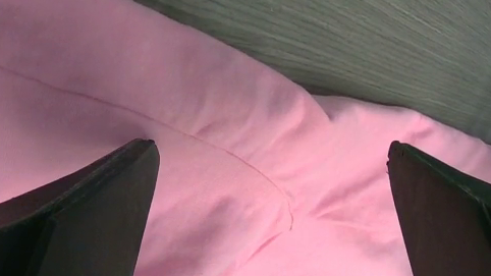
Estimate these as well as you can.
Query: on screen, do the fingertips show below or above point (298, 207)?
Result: Above.
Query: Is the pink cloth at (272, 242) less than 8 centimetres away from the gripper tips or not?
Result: No.
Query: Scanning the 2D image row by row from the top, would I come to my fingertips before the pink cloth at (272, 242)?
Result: Yes.
